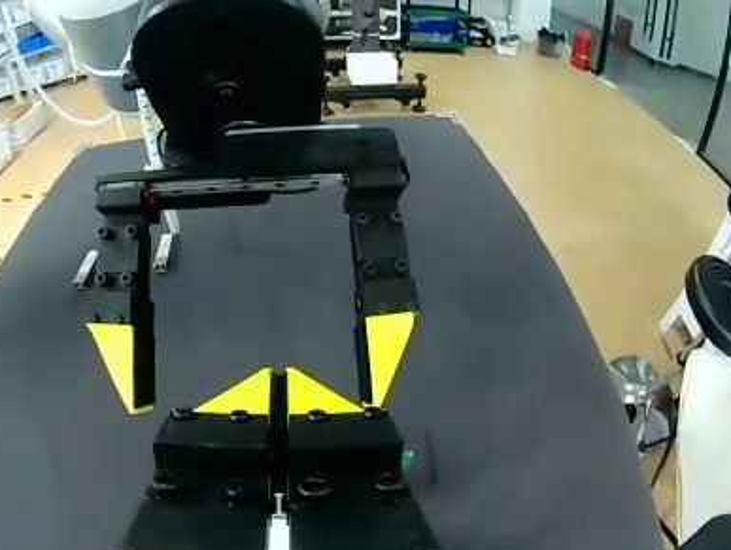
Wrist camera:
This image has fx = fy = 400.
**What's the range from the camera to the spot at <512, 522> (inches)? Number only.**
9.0

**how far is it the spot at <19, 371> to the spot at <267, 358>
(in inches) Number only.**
9.9

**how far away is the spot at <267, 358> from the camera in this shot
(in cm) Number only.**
31.9

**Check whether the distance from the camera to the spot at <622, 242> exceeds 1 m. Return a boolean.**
true

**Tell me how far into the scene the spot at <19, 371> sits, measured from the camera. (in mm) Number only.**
269

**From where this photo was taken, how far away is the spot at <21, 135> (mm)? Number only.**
2140

